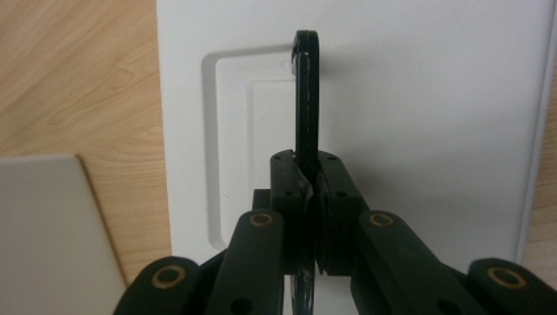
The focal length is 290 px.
From this vantage point, how far off is point (x=146, y=110)? I need it in cm. A rough figure will do. Return JSON. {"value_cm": 24}
At what distance from the camera does point (x=490, y=45) appear? I need it in cm. A rough figure will do. Return JSON. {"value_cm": 13}
depth check: point (x=369, y=155) beyond point (x=367, y=286)? Return JSON. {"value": true}
Is point (x=264, y=103) in front of point (x=489, y=68), as seen from the camera? Return JSON. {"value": false}
Is point (x=409, y=146) less than 9.6 centimeters from the camera? Return JSON. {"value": false}
